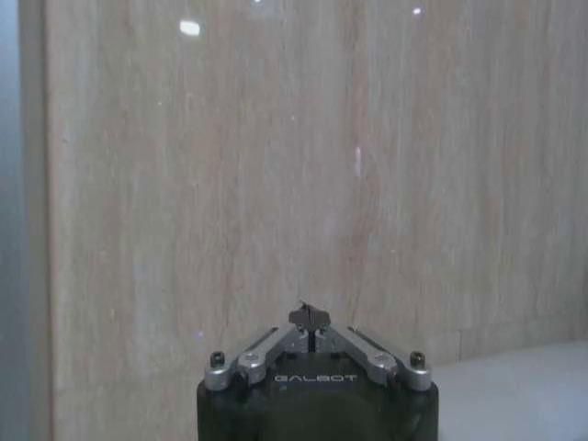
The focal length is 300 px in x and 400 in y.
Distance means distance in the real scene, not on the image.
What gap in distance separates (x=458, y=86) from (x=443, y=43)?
0.058 metres

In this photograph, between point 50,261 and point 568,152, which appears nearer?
point 50,261

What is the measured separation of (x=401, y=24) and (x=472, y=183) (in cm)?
22.9

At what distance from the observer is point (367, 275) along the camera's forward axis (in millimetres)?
431

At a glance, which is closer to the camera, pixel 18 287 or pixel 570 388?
pixel 18 287

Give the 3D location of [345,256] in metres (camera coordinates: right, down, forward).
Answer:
(0.067, 0.034, 0.418)

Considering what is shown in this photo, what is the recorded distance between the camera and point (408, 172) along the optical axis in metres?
0.450

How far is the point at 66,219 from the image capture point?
0.994 feet

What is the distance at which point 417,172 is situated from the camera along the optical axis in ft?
1.497

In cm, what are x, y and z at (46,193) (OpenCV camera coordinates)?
(-25.3, -2.4, 29.7)

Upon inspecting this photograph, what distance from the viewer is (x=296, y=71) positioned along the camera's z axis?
1.250 ft

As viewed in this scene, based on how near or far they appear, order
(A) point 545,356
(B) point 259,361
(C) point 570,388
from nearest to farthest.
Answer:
1. (B) point 259,361
2. (C) point 570,388
3. (A) point 545,356

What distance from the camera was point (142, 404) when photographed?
1.091ft

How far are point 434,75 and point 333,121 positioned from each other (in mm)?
186

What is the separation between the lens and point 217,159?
35.2cm

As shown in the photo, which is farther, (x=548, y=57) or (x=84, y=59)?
(x=548, y=57)

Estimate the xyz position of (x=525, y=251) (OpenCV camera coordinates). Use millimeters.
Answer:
(426, 37, 553)

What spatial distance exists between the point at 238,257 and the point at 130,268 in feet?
0.388

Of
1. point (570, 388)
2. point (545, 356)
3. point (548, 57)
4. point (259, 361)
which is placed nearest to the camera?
point (259, 361)

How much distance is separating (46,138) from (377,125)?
0.391 m

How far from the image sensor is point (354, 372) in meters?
0.129

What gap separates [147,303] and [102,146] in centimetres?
13.5

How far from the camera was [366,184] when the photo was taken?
1.393 feet
